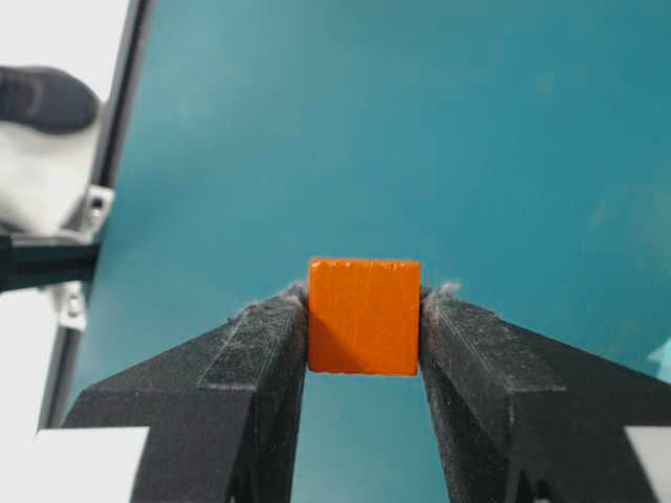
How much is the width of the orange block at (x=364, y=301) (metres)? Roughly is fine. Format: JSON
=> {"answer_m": 0.02}
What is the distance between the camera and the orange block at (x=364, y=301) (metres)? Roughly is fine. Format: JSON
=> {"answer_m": 0.14}
